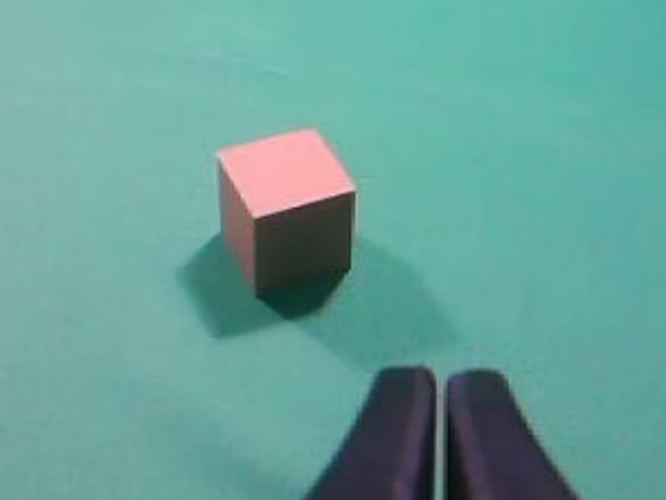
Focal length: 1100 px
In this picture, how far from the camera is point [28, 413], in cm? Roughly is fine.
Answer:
29 cm
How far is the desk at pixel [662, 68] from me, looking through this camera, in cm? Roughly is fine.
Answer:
41 cm
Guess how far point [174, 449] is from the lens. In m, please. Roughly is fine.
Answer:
0.29 m
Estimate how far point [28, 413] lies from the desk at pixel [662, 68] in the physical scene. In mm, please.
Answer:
255 mm
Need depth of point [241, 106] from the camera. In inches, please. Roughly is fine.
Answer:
15 in
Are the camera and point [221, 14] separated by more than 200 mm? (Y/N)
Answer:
Y
